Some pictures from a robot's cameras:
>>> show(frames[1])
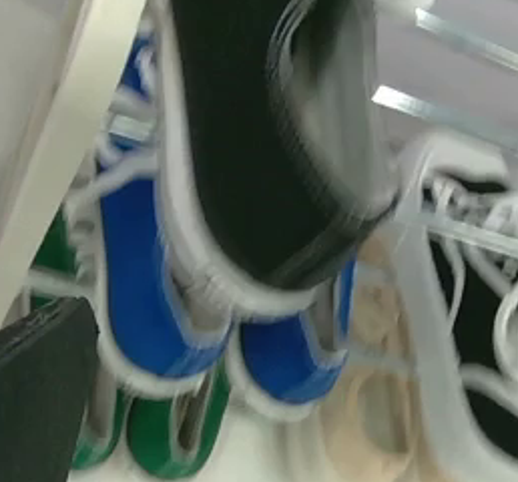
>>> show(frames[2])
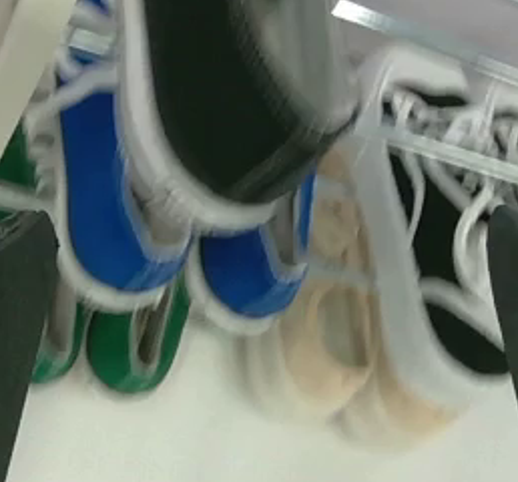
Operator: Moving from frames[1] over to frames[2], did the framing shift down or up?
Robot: down
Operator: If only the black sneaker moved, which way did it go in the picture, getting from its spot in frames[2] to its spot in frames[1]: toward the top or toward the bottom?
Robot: toward the bottom
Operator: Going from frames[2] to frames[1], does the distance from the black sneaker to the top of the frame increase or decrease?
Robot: increase
